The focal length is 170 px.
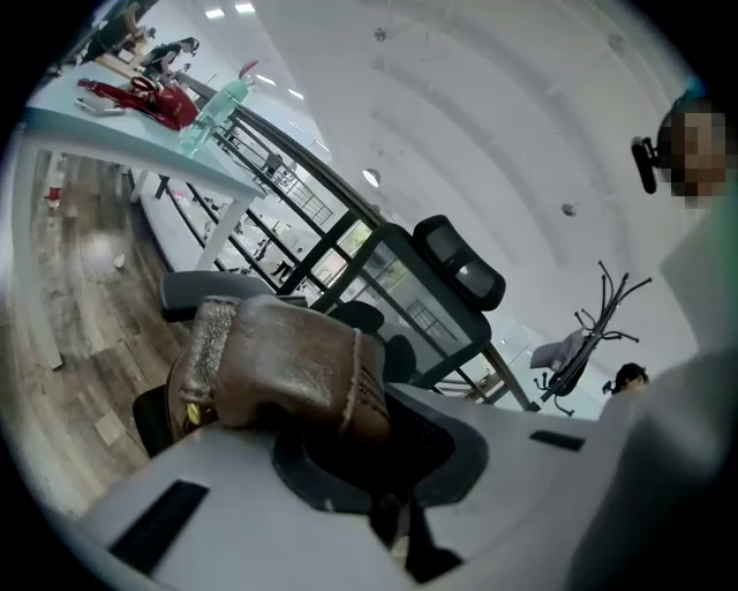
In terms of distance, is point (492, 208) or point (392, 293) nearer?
point (392, 293)

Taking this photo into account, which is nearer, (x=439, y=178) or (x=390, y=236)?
(x=390, y=236)

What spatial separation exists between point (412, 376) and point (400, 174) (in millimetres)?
4962

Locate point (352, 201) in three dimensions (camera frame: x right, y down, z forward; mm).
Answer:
(-77, -389, 670)

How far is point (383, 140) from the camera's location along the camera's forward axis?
3279mm

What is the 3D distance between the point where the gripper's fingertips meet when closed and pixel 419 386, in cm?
45.1

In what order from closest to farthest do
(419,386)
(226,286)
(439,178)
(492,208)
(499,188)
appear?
(226,286) < (419,386) < (499,188) < (492,208) < (439,178)

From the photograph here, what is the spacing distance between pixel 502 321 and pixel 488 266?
4.29 m

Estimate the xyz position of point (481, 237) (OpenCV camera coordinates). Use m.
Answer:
(2.718, -1.422, 3.744)

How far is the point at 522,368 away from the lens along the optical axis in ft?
10.59

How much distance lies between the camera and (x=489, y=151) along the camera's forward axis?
2056mm

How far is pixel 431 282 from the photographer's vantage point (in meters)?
0.52

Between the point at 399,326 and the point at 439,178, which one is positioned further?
the point at 439,178

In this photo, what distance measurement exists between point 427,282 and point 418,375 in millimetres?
286

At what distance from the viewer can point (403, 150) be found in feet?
10.89

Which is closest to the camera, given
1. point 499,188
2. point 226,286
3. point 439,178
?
point 226,286

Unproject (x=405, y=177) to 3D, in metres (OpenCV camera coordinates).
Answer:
(0.902, -3.090, 4.005)

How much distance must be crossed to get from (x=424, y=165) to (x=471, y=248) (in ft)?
13.30

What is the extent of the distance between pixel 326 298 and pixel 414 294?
10.26 inches

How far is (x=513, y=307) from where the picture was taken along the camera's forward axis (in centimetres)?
369.5

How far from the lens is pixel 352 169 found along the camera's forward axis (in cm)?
440.1

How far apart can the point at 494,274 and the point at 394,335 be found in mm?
384

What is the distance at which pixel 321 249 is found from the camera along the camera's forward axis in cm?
73.4

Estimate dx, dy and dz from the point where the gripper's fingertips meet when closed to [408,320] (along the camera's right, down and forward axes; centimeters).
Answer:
(10.4, 2.2, 39.5)

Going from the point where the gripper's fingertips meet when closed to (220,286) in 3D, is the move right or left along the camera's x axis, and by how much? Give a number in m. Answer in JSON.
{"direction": "left", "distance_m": 0.260}

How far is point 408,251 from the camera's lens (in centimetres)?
52.7

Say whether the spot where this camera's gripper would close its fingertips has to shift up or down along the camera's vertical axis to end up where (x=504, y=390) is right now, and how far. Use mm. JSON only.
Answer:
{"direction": "down", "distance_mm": 578}
